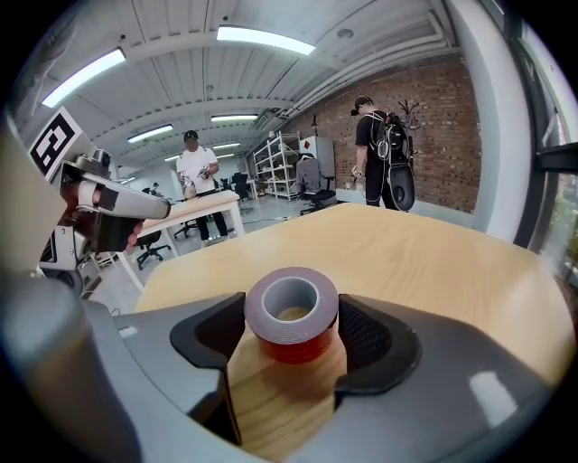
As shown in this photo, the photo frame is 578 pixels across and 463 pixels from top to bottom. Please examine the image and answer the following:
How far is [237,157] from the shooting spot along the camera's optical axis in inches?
221.73

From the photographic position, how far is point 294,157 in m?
3.96

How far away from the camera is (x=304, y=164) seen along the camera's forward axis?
222.3cm

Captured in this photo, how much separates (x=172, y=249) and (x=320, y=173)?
8.631 ft

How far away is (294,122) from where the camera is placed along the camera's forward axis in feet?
11.48

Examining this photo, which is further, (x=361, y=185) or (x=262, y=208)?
(x=262, y=208)

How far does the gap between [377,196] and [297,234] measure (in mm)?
1283

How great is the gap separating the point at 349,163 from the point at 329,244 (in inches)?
116.09

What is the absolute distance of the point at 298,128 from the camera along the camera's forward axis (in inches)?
136.97

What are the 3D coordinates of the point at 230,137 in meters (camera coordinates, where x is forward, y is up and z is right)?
(4.925, 3.929, -2.570)

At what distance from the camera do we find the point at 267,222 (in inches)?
100.63

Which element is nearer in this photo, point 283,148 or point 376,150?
point 376,150

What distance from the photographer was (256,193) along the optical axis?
4.95 metres

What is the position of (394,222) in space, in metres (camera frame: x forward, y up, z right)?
(0.275, 0.016, 0.241)

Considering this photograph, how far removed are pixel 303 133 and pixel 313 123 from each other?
3.355ft

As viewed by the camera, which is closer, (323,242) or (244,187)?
(323,242)

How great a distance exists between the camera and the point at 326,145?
2582mm

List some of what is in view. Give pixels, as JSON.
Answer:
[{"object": "wooden table", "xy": [425, 263]}]
